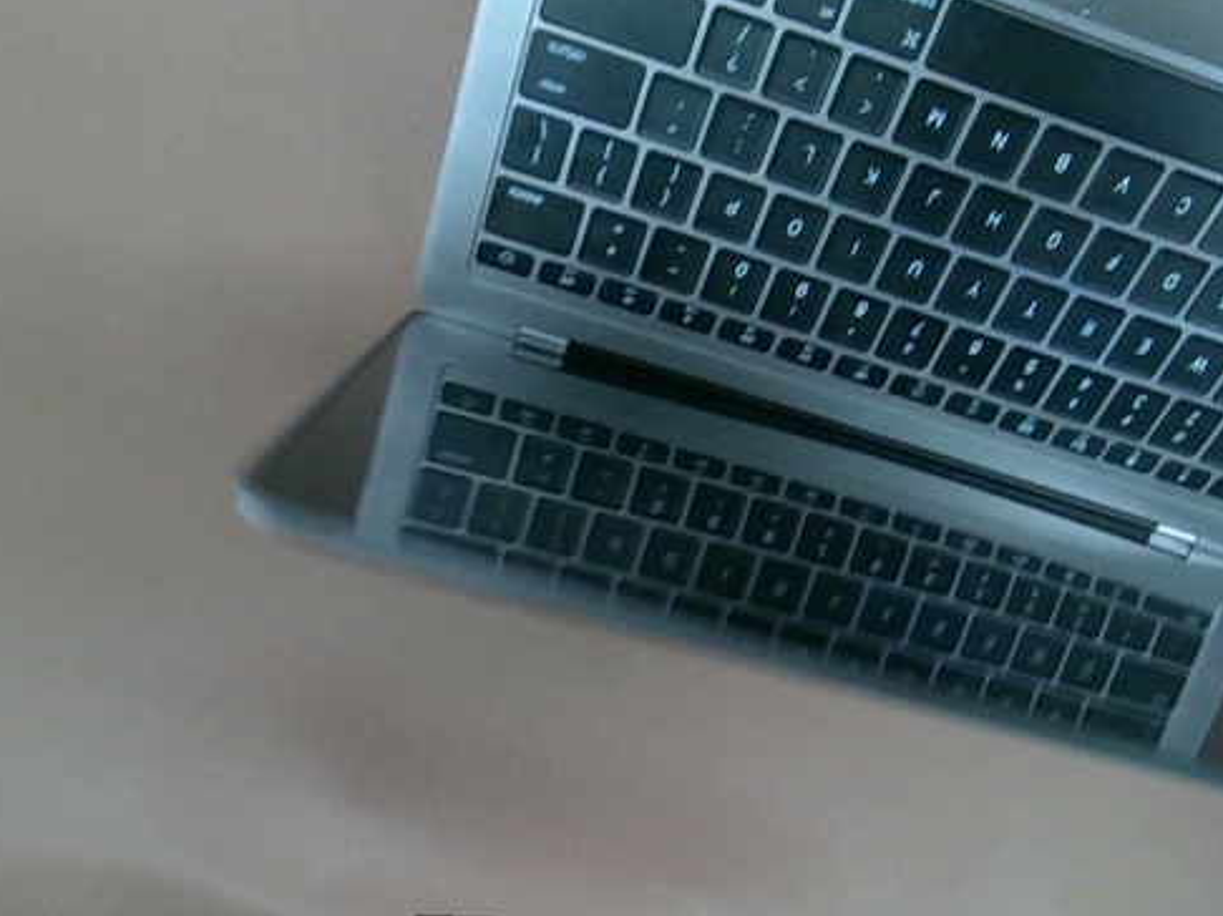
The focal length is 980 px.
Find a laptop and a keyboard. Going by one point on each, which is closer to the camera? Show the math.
Laptop: at (854, 338), depth: about 29.2 cm
Keyboard: at (776, 564), depth: about 33.5 cm
Compare the depths: 29.2 < 33.5
Answer: laptop
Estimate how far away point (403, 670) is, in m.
0.371
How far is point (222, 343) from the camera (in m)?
0.307
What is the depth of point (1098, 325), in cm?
28.5
